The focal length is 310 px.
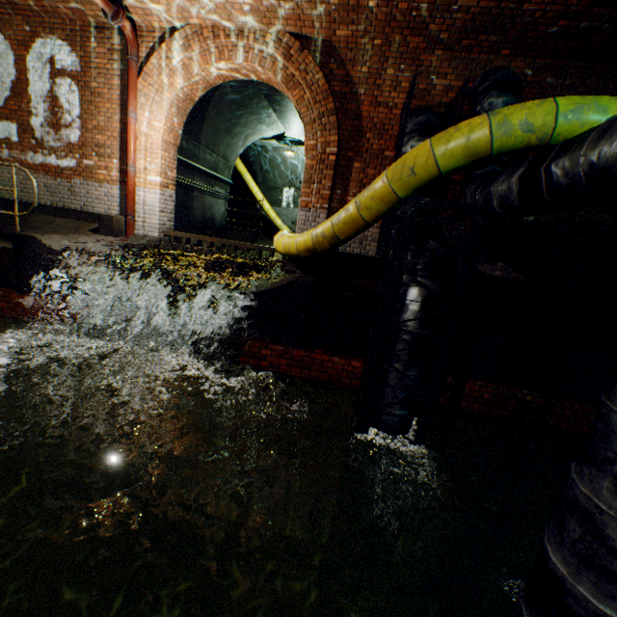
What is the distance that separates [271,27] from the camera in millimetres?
5672

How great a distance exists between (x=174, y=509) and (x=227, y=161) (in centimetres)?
1053

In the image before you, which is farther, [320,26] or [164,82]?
[164,82]

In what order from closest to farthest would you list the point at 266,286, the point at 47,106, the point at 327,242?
the point at 327,242
the point at 266,286
the point at 47,106

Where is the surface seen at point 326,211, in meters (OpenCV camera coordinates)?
(0.36, -1.98, 6.30)

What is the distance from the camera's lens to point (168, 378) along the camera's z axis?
5.41m

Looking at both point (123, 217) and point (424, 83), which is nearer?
point (424, 83)

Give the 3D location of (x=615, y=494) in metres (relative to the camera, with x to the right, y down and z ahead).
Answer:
(1.56, 0.95, 1.57)

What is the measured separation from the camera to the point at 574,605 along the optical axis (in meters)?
1.71

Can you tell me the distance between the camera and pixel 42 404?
570 centimetres

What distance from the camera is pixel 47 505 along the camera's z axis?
18.6 ft

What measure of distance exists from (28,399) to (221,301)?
4.41m

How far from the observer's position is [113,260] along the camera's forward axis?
5.57 metres

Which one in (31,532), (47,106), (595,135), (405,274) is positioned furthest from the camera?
(47,106)

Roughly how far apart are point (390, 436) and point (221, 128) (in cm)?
1003

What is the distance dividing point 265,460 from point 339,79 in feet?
23.2

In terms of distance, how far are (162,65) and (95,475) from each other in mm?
8125

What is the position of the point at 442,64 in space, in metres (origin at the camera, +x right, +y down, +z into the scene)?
(2.41, -4.41, 5.57)

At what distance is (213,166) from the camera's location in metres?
10.4

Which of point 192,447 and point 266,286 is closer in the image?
point 266,286

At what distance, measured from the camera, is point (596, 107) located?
2.61 meters

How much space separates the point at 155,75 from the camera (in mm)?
6219

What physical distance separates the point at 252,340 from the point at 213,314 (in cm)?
71
